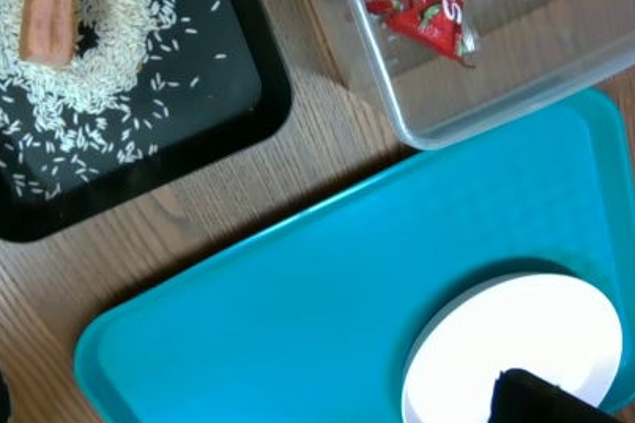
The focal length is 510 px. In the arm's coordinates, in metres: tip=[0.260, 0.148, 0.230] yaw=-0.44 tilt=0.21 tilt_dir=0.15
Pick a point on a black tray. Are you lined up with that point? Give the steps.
Black tray: at (205, 133)
Where the gripper would land: (184, 134)
Error right in the image ~ 0.013 m
Error up in the image ~ 0.001 m
Image right, in the arm's axes = (cos(yaw), sin(yaw)) = (cos(-0.44), sin(-0.44)) = (0.905, -0.426)
Image up, in the arm's axes = (-sin(yaw), cos(yaw)) = (0.426, 0.905)
Move = error right * image right + error up * image up = 0.013 * (0.905, -0.426) + 0.001 * (0.426, 0.905) = (0.012, -0.005) m
Goal = tip + move = (0.260, 0.148) + (0.012, -0.005) = (0.272, 0.143) m
Distance to move = sqrt(0.012**2 + (-0.005)**2) = 0.013 m
Lined up (within 0.02 m)? 0.013 < 0.02, so yes
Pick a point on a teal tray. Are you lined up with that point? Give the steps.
Teal tray: at (240, 368)
Where the gripper would land: (184, 134)
Error right in the image ~ 0.036 m
Error up in the image ~ -0.178 m
Image right, in the arm's axes = (cos(yaw), sin(yaw)) = (cos(-0.44), sin(-0.44)) = (0.905, -0.426)
Image up, in the arm's axes = (-sin(yaw), cos(yaw)) = (0.426, 0.905)
Move = error right * image right + error up * image up = 0.036 * (0.905, -0.426) + (-0.178) * (0.426, 0.905) = (-0.043, -0.176) m
Goal = tip + move = (0.260, 0.148) + (-0.043, -0.176) = (0.217, -0.028) m
Distance to move = sqrt((-0.043)**2 + (-0.176)**2) = 0.181 m
Lined up (within 0.02 m)? 0.181 >= 0.02, so no
